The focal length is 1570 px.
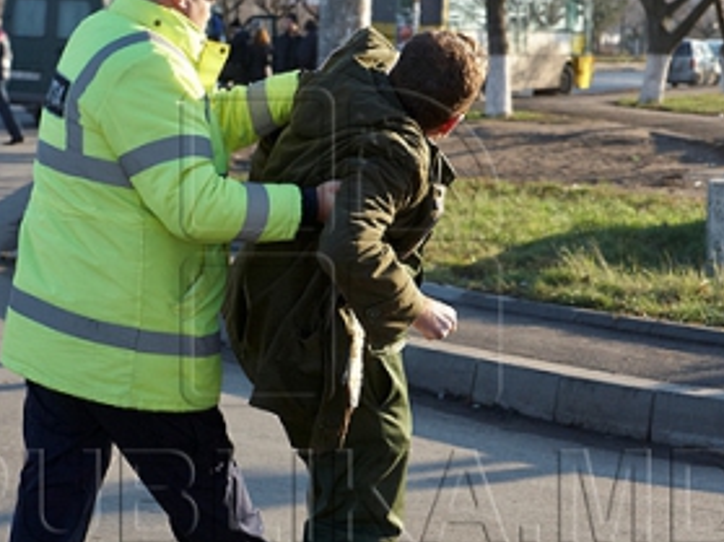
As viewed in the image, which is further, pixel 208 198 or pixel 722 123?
pixel 722 123

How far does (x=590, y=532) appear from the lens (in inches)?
205

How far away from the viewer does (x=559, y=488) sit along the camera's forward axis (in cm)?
574

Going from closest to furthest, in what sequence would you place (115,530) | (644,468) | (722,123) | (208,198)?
1. (208,198)
2. (115,530)
3. (644,468)
4. (722,123)

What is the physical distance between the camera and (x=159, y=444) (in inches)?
143

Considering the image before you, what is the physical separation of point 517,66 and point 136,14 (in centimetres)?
3600

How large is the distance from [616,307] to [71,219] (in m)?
5.34

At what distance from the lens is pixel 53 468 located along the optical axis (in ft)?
11.8

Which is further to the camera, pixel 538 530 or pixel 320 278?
pixel 538 530

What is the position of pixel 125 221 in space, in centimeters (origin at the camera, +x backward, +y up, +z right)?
(-353, 11, -53)

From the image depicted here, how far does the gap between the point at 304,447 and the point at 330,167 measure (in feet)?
2.26

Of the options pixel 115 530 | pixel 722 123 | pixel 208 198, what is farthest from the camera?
pixel 722 123

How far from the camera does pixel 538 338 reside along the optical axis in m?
7.93

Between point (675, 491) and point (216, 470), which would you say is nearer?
point (216, 470)

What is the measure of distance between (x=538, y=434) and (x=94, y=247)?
11.5 feet

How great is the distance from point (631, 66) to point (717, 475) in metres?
67.6

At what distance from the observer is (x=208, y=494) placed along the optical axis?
3676 millimetres

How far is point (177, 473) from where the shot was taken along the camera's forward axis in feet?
12.0

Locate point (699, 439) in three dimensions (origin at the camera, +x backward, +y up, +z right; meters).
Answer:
(-6.46, -0.69, 1.38)

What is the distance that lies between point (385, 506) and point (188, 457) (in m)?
0.48

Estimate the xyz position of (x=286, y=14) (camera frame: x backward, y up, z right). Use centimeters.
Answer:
(-2505, 411, -121)

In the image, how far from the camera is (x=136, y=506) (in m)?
5.34

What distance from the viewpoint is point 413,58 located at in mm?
3600
